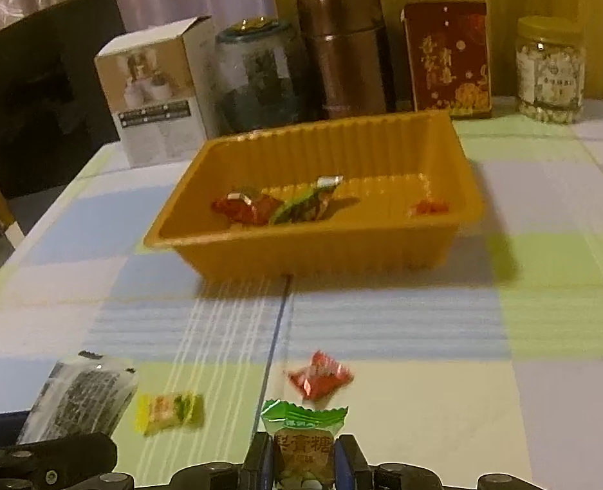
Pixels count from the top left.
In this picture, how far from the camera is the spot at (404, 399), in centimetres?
29.2 cm.
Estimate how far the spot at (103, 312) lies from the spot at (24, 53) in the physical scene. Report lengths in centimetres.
65.3 cm.
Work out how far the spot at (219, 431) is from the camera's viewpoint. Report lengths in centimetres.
29.9 cm.
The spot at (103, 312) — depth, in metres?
0.424 m.
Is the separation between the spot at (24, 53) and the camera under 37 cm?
No.
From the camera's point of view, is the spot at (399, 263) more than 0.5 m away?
No.
